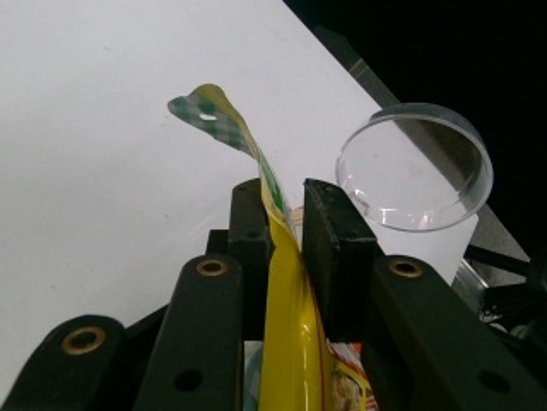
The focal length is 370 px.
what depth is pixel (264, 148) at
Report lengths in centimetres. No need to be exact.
Around 35 cm.
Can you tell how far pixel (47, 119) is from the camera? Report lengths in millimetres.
Around 262 mm.
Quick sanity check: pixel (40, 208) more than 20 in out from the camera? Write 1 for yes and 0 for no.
0
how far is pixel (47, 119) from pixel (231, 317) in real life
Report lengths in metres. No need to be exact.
Around 0.27 m.
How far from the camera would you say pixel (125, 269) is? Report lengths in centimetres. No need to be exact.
Around 26 cm.
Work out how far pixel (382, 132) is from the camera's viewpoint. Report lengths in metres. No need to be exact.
Around 0.21 m.
